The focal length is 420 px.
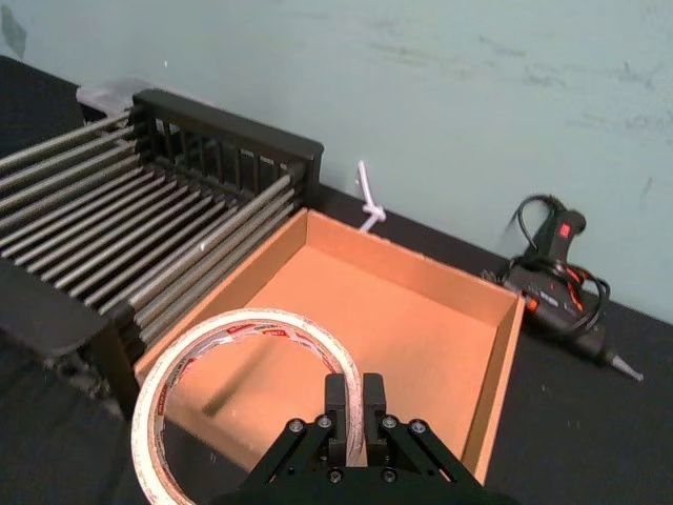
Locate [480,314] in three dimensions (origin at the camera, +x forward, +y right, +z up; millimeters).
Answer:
(344, 117, -46)

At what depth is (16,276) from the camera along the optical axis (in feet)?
0.731

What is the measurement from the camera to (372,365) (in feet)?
0.996

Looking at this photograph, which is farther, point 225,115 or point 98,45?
point 98,45

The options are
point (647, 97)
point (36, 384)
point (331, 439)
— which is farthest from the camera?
point (647, 97)

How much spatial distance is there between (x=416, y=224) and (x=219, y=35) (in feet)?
1.013

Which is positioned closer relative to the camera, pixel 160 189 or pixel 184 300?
pixel 184 300

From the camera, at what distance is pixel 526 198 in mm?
382

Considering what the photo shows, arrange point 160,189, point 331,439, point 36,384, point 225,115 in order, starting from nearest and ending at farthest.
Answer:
point 331,439 → point 36,384 → point 225,115 → point 160,189

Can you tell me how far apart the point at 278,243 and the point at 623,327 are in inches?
12.13

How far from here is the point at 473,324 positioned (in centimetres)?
34.4

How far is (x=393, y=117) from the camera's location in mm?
407

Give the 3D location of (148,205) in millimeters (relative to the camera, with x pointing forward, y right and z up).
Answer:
(411, -190, 53)

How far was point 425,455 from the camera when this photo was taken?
144 millimetres

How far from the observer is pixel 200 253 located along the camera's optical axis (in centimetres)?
26.7

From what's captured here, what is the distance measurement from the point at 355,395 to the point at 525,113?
0.947 ft

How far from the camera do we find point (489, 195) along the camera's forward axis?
40.0 centimetres

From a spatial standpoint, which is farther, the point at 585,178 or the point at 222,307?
the point at 585,178

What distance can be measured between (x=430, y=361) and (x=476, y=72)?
0.242 metres

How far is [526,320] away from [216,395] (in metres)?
0.248

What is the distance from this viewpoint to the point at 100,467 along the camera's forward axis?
23.5cm

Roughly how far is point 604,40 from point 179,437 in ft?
1.295

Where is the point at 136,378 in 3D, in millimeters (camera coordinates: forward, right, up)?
(243, -120, -71)
